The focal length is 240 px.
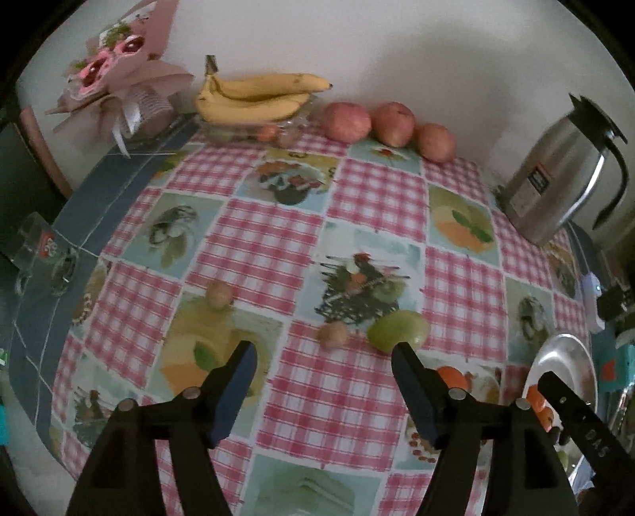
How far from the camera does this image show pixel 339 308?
226 millimetres

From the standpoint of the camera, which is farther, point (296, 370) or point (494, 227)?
point (494, 227)

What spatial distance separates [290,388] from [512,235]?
0.371 m

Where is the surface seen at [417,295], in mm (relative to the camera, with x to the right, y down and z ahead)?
(98, 16, 235)

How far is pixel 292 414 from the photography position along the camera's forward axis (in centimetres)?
18.1

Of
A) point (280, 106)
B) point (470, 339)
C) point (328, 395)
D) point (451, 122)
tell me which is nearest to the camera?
point (328, 395)

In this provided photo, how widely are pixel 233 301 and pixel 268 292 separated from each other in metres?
0.035

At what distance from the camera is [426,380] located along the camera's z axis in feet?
0.259

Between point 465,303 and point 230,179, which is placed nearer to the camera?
point 465,303

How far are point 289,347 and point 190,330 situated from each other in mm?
97

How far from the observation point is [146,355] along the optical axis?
18.9 cm

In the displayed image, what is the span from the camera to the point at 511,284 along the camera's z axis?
0.815ft

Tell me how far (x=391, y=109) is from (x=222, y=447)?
47.5cm

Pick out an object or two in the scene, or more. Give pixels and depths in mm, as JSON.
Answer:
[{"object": "green apple", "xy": [399, 331], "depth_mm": 186}, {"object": "tabletop", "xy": [278, 246], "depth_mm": 251}]

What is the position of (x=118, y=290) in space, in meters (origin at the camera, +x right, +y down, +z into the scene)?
(-0.240, 0.013, 0.214)

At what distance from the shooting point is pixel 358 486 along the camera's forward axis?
153 millimetres

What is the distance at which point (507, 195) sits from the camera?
0.984 ft

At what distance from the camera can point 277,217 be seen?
266mm
